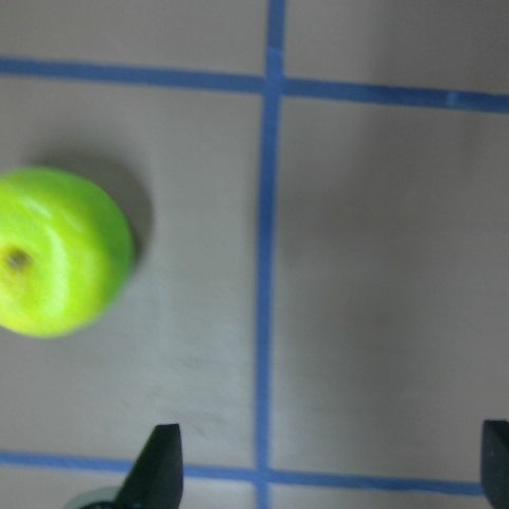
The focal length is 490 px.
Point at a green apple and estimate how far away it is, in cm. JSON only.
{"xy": [44, 244], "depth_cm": 23.5}
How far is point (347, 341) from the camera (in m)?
0.28
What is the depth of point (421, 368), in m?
0.28
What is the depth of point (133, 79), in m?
0.27
